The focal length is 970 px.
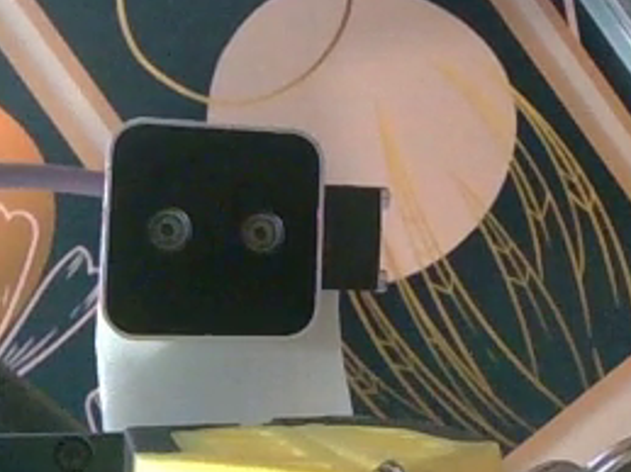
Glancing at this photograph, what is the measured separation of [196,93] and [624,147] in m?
0.36

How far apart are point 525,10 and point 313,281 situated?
2.168ft

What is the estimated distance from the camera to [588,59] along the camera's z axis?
80.1 centimetres

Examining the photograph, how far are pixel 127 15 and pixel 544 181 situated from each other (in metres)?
0.36

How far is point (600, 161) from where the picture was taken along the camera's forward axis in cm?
79.8

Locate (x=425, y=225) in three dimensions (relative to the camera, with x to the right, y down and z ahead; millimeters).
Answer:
(90, -9, 782)

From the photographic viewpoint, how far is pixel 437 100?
788mm

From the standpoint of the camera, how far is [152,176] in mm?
186

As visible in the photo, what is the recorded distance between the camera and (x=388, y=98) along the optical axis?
784 mm

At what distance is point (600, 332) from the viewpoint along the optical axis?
0.79m

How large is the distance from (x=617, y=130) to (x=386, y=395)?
297mm

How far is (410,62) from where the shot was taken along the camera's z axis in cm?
78.7

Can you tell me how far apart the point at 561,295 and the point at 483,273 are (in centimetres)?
6.9

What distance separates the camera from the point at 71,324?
0.75 m

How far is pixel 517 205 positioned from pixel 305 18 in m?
0.23

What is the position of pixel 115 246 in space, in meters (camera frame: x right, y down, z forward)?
(-0.037, 0.002, 0.184)

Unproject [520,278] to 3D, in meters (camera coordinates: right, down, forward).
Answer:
(0.170, 0.035, 0.787)

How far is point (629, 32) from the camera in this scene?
2.576 ft
